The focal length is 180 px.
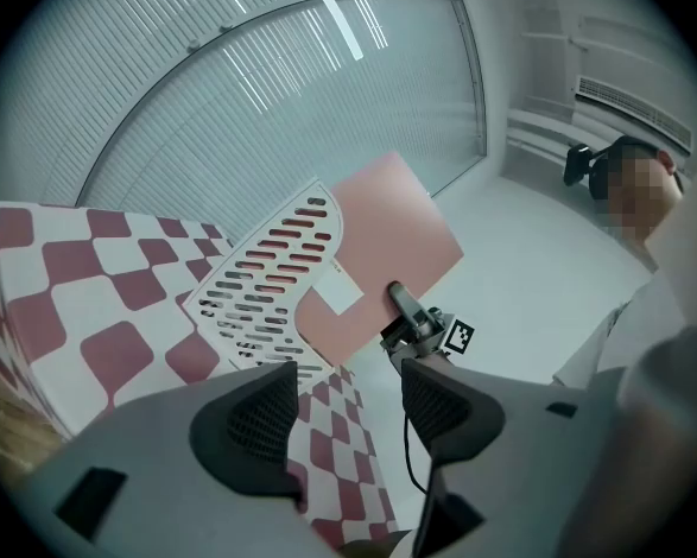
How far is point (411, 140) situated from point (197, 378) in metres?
1.087

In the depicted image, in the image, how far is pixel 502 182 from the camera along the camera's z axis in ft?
3.658

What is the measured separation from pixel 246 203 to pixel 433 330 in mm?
704

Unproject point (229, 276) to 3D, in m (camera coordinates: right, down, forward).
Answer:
(-0.181, -0.004, 0.245)

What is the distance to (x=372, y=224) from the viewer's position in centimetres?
27.3

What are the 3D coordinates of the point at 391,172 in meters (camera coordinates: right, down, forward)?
(0.071, -0.177, 0.267)

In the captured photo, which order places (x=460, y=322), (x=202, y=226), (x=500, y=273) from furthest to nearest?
(x=500, y=273) → (x=202, y=226) → (x=460, y=322)

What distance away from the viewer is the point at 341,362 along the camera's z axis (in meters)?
0.292

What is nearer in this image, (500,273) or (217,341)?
(217,341)

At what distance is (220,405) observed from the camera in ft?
0.137

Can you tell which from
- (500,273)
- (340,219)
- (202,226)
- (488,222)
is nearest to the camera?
(340,219)

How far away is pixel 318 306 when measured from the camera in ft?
0.896

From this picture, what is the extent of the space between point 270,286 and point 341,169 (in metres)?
0.626

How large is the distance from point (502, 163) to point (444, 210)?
0.890 meters

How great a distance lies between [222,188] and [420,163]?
0.924 meters

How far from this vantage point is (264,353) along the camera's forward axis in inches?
10.59

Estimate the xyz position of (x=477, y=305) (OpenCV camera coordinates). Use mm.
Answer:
(655, 137, 788)

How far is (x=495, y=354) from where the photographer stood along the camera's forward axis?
2.098 feet

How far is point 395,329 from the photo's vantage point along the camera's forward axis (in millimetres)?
332

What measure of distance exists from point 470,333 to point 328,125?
2.536 ft

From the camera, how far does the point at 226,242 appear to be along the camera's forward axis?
531mm

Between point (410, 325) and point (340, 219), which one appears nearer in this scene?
point (340, 219)

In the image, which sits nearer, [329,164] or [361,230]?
[361,230]
